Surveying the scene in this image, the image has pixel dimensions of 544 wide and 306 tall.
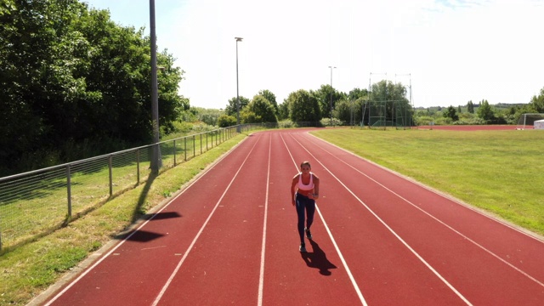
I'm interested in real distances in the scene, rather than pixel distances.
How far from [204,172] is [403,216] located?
31.9 feet

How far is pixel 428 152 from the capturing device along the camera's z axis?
25672 mm

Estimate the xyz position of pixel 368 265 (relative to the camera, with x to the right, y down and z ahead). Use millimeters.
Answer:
(1761, 2056, 6434)

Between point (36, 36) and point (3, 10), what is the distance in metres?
2.44

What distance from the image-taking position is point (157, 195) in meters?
11.6

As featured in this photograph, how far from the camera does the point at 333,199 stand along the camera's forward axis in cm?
1145

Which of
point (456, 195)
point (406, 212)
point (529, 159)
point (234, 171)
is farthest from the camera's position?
point (529, 159)

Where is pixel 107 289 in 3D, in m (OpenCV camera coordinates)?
(-2.57, 2.13, 5.50)

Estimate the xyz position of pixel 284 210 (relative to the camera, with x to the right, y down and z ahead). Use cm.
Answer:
(35, 165, 1011)

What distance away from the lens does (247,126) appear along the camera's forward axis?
56.1 m

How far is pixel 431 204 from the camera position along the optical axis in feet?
35.6

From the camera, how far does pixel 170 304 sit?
507 cm

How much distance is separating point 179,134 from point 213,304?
121ft

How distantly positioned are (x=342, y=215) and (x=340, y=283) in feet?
13.1

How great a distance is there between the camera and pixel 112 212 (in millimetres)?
9289

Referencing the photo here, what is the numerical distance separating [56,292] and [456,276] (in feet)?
21.1

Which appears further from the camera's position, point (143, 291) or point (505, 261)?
point (505, 261)

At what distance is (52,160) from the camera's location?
1823 centimetres

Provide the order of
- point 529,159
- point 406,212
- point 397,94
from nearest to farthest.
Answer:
1. point 406,212
2. point 529,159
3. point 397,94

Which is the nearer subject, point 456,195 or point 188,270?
point 188,270

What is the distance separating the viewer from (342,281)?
228 inches

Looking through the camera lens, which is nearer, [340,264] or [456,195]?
[340,264]

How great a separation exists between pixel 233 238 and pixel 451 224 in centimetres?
547
